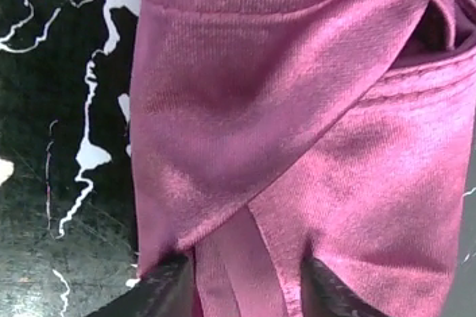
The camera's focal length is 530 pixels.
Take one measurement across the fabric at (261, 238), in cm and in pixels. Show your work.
Real size: about 9.1 cm
Edge pixels: (139, 232), (456, 249)
Apparent size = sqrt((456 - 139)^2 + (249 - 232)^2) = 317 px
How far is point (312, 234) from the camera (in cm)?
13.6
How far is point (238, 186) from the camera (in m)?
0.12
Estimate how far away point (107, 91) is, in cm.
12.2
